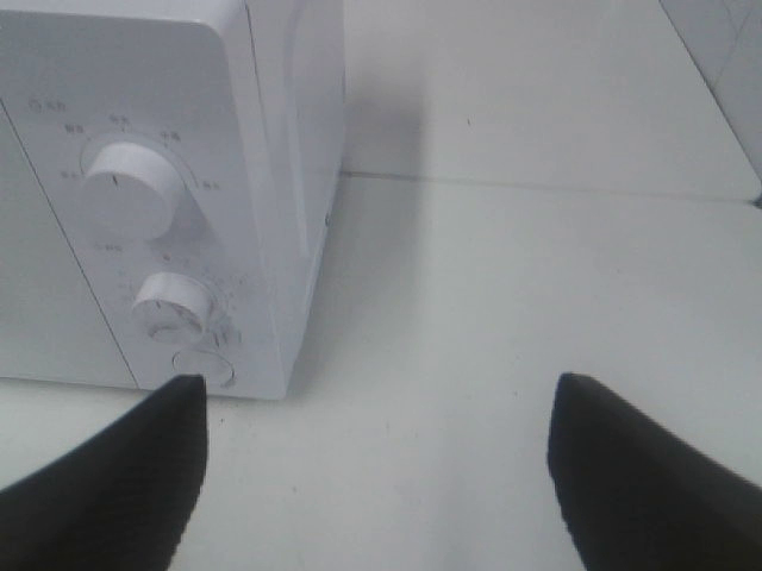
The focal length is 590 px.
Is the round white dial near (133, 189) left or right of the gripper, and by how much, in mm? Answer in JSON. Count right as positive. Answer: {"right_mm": -95}
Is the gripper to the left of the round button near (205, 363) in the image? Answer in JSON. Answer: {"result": false}
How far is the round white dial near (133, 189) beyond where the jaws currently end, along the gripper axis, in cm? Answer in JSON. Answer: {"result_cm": 13.1}
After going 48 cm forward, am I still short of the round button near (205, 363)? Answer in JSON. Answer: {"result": false}
